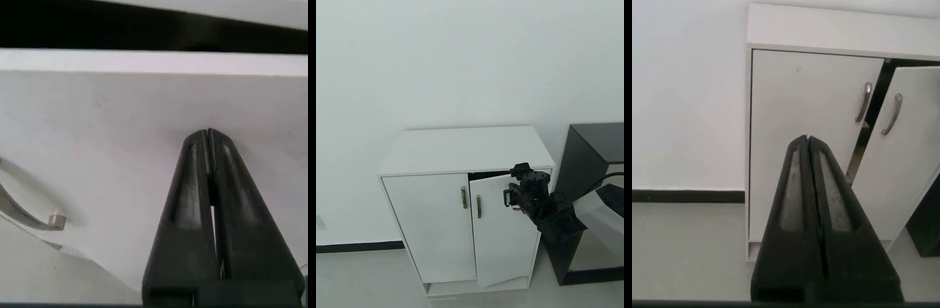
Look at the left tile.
Depth of point x=39, y=258 from the viewer in millimetres? Answer: 862
From the viewpoint of this shot, is point x=18, y=284 under 2000 mm away? Answer: Yes
Give me the depth of point x=35, y=254. Use millimetres. Answer: 872
What is the distance between point x=18, y=284 and point x=74, y=274, measured point to point in millimetres? Answer: 150
